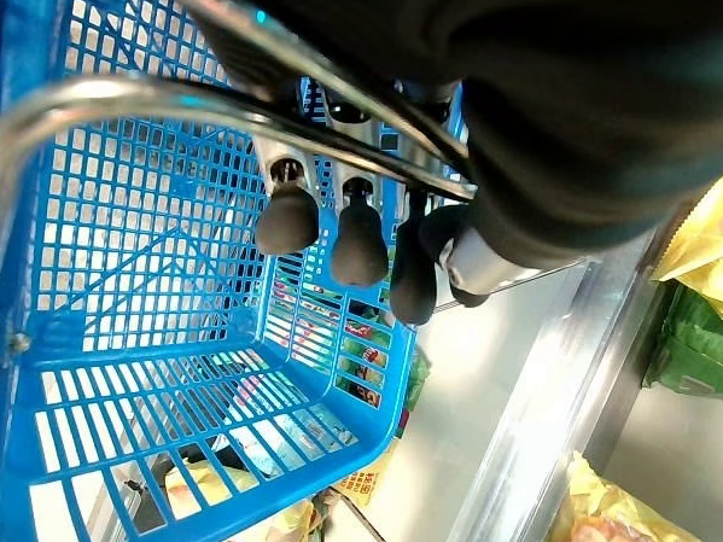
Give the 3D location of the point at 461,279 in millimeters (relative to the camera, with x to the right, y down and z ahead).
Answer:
(28, 2, 106)

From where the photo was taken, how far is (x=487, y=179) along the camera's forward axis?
7.1 cm

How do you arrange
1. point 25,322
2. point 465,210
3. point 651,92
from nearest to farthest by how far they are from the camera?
point 651,92, point 465,210, point 25,322

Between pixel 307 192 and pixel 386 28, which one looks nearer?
pixel 386 28

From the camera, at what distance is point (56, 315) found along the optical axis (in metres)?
0.306

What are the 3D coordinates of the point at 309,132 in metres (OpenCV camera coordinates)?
(-0.012, -0.032, 0.089)

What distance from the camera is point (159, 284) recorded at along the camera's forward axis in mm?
365

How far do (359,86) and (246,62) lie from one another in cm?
3.2

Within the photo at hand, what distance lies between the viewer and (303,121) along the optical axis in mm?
88

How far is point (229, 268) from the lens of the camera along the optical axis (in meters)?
0.403

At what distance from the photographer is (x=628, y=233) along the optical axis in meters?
0.069

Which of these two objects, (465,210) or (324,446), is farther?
(324,446)

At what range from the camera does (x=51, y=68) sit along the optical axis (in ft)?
0.511

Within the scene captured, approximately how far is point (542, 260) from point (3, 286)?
0.734 feet

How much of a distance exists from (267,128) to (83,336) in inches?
13.13

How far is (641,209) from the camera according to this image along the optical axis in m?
0.062

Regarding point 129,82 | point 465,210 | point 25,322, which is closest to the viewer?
point 129,82

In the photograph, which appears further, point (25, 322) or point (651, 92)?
point (25, 322)

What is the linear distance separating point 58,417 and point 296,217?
271 millimetres

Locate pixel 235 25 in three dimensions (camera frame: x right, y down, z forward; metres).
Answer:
(-0.020, -0.040, 0.063)

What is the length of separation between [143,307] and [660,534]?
0.499m

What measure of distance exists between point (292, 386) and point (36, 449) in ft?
0.640

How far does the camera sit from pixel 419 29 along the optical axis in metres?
0.055
